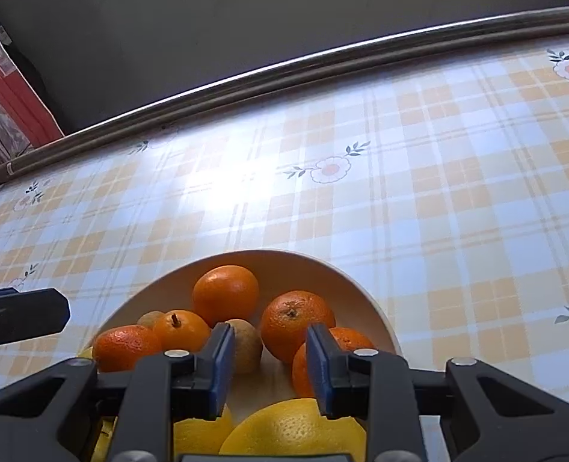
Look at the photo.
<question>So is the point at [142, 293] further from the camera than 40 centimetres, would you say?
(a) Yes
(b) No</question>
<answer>b</answer>
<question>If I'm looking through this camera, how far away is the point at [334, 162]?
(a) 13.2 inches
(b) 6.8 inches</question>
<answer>a</answer>
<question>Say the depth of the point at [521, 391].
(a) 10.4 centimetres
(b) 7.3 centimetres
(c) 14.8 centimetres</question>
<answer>b</answer>
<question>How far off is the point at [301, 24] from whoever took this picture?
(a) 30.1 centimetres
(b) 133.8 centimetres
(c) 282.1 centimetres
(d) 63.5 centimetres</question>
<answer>b</answer>
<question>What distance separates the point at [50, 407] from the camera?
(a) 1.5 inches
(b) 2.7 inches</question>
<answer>b</answer>
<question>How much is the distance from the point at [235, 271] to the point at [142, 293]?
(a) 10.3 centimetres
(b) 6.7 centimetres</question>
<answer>b</answer>
